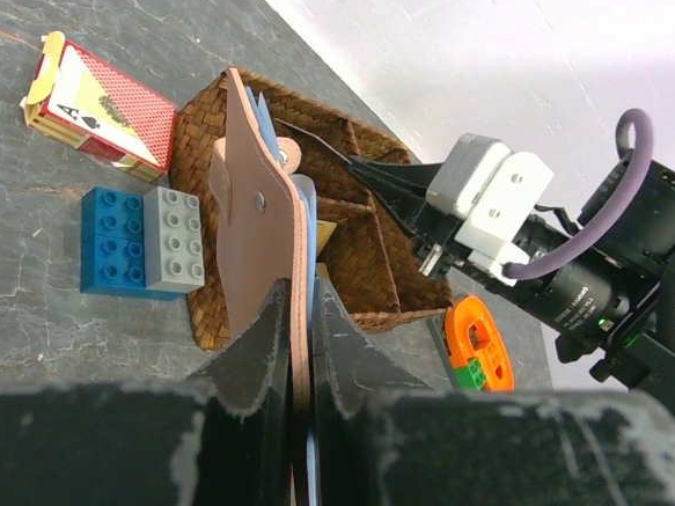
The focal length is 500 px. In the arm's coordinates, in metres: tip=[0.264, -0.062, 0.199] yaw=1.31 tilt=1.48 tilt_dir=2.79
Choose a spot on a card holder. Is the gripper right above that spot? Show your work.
Card holder: pixel (257, 211)
Going straight down, the gripper lands at: (37, 400)
Gap right in the image ≈ -0.013 m, after correcting for the viewing angle (in raw pixels, the point is right of the landing spot)
Gap up in the image ≈ 0.026 m
Image right, in the arm's axes = (cos(yaw), sin(yaw)) = (cos(1.31), sin(1.31)) = (0.258, 0.966)
Image up, in the arm's axes = (-sin(yaw), cos(yaw)) = (-0.966, 0.258)
Move = gap right × image right + gap up × image up = -0.013 × (0.258, 0.966) + 0.026 × (-0.966, 0.258) = (-0.028, -0.006) m
New position = tip + move = (0.264, -0.062) + (-0.028, -0.006) = (0.236, -0.068) m
Distance to move = √((-0.028)² + (-0.006)²) = 0.029 m
Lined up (within 0.02 m)? 0.029 ≥ 0.02, so no
